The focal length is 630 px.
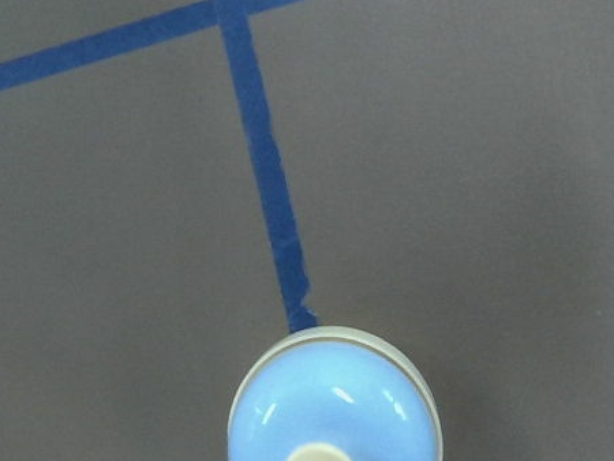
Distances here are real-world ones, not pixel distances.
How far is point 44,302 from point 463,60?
163mm

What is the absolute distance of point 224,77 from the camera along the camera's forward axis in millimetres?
210

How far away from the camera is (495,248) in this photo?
0.200 metres

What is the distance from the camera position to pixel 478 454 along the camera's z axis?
0.656ft

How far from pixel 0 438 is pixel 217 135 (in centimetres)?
13.1

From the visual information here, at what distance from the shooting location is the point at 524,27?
200 millimetres

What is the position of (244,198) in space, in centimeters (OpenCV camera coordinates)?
(-2.1, -1.1, 20.9)

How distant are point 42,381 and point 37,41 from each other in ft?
0.395

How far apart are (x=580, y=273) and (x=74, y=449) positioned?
0.575ft

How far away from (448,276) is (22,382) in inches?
5.90

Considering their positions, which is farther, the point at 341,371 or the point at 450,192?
the point at 450,192

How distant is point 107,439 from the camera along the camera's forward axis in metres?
0.214

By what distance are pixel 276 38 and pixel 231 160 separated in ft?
0.143

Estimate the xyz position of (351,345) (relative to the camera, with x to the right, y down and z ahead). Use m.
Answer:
(0.013, 0.034, 0.187)

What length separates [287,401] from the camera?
0.176m

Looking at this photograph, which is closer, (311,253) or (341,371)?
(341,371)

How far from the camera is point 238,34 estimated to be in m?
0.210

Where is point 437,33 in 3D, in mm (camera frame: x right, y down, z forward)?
(42, -64, 203)

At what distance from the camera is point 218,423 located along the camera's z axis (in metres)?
0.209

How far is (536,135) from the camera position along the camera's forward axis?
0.654 ft
